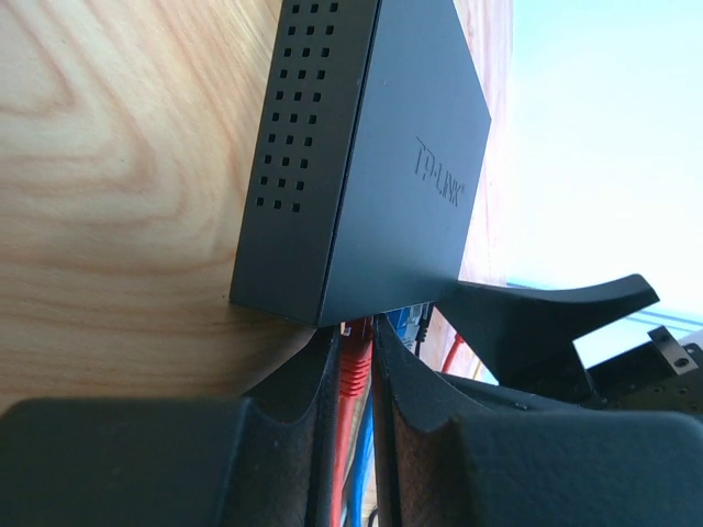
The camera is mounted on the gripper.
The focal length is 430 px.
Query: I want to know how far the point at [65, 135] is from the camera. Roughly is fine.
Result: It's about 6cm away.
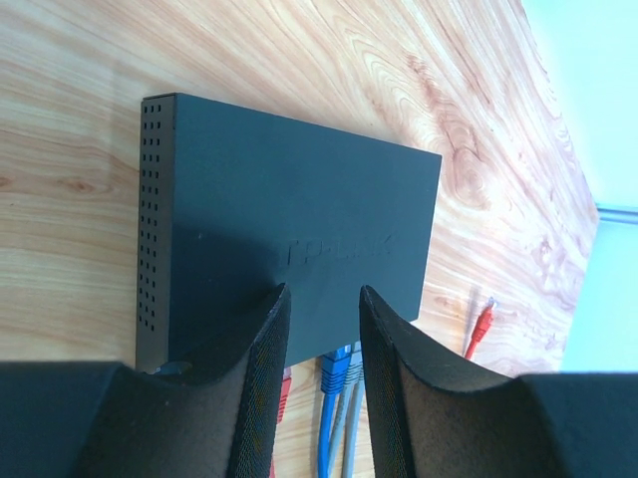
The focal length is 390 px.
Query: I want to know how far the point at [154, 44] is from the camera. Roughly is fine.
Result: It's about 12cm away.
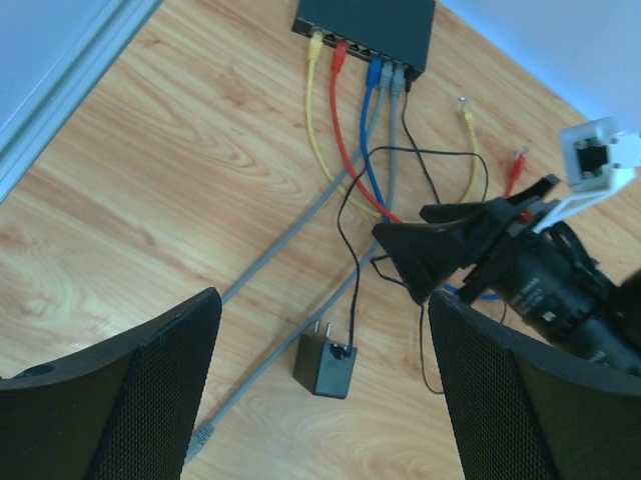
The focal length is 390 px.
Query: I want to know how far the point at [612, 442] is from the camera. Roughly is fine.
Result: It's about 6cm away.
